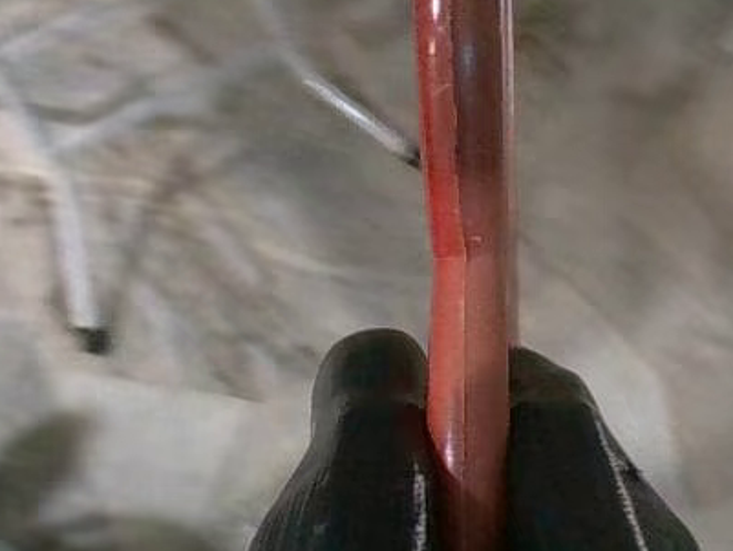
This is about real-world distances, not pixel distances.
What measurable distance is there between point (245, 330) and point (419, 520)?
34.30 inches

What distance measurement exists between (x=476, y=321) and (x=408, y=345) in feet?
0.055

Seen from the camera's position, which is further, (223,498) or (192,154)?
(192,154)

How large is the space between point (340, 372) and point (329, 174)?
37.75 inches

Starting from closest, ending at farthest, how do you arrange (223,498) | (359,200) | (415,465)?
1. (415,465)
2. (223,498)
3. (359,200)

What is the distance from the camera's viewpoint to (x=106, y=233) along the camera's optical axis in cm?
102.3

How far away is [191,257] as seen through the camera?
3.228 ft

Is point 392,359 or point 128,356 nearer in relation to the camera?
point 392,359

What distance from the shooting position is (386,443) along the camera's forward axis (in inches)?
2.56

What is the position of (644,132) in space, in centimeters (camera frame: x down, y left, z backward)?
(-19.4, -37.8, -100.7)

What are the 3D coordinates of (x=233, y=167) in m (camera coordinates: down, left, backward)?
(-0.150, 0.186, -1.056)

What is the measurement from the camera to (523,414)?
0.070 metres

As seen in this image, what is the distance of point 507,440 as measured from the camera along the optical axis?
68 millimetres

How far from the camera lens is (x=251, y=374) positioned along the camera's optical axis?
886 millimetres

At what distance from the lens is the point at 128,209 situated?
1040 mm

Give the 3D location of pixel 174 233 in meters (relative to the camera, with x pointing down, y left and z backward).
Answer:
(-0.055, 0.257, -1.007)

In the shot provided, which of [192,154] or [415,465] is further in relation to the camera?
[192,154]

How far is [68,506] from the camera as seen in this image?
2.784 ft

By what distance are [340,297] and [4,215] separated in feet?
1.667

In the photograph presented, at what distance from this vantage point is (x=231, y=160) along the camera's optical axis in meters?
1.063

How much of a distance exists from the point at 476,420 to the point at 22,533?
0.924m

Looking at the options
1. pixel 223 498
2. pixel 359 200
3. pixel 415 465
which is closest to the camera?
pixel 415 465

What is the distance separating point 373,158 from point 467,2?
0.965 m
